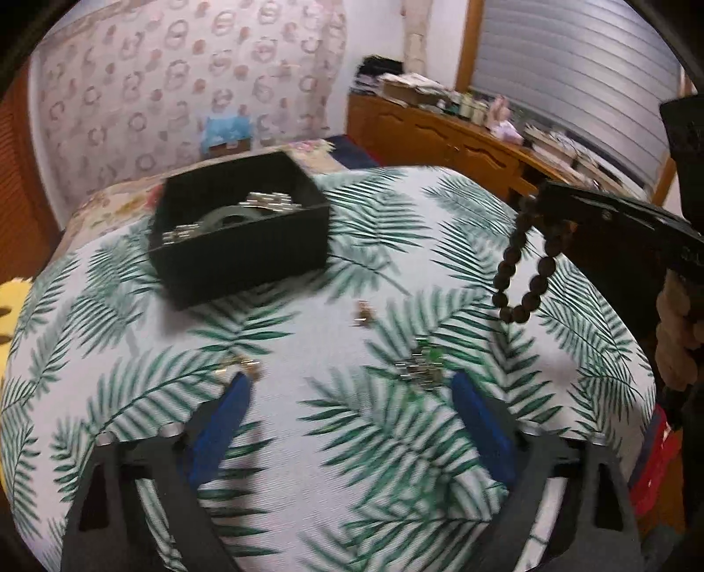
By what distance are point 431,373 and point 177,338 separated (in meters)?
0.169

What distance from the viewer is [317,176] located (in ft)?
1.046

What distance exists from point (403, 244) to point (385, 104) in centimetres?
180.8

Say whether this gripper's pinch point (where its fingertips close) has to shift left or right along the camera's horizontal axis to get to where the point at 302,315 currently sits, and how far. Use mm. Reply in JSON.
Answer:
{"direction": "left", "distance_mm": 32}

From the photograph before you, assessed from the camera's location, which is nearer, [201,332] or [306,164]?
[201,332]

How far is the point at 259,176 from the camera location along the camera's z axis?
0.241 meters

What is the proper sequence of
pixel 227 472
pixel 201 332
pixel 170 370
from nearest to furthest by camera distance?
pixel 227 472 → pixel 170 370 → pixel 201 332

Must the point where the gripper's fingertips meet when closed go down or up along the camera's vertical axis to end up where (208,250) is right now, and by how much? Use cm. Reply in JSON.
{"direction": "up", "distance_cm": 6.5}

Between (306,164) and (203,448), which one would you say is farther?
(306,164)

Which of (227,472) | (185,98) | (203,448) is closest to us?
(203,448)

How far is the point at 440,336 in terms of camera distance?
0.179 meters

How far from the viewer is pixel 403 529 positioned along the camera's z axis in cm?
9.7

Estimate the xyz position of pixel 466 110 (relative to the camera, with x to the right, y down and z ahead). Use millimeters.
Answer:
(738, -1219, 1313)

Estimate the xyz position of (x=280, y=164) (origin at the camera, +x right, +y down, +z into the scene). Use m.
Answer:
(-0.072, -0.136, 0.242)

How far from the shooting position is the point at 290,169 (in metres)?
0.234

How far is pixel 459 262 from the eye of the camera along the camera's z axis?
0.236 m

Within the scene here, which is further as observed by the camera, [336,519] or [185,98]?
[185,98]

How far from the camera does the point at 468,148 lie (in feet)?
3.771

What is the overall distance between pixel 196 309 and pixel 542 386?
25.9cm

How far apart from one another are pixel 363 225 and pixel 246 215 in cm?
11.3

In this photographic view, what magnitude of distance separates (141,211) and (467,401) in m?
1.136

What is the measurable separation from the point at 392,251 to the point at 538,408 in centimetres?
17.6

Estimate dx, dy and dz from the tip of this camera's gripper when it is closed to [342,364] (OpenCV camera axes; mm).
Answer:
(-5, 4, 29)

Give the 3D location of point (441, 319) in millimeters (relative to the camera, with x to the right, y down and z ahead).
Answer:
(65, 15, 189)

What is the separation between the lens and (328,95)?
5.525ft

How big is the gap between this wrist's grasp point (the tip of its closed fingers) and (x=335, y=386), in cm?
2.6

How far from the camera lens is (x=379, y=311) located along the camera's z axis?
0.619 ft
